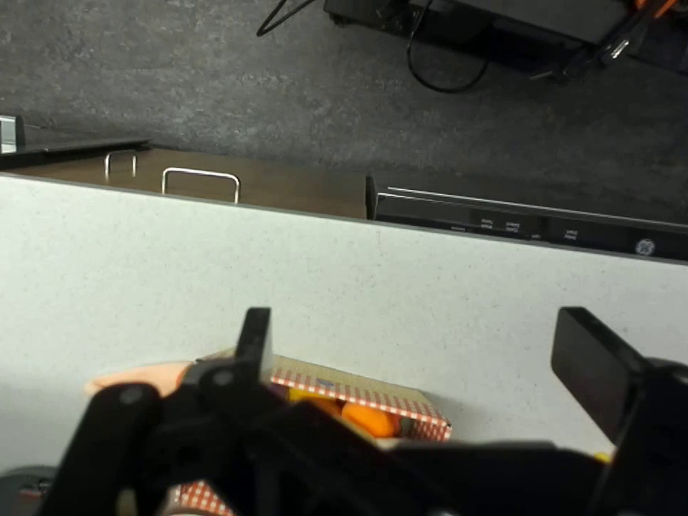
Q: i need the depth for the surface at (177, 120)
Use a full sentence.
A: The surface at (177, 120) sits 142.7 centimeters from the camera.
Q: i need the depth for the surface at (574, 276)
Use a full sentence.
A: The surface at (574, 276) sits 59.5 centimeters from the camera.
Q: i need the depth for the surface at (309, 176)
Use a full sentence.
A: The surface at (309, 176) sits 107.6 centimeters from the camera.
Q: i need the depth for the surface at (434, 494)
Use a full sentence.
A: The surface at (434, 494) sits 7.5 centimeters from the camera.
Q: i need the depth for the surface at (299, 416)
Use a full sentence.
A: The surface at (299, 416) sits 9.4 centimeters from the camera.
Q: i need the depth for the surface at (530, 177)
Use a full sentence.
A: The surface at (530, 177) sits 144.7 centimeters from the camera.
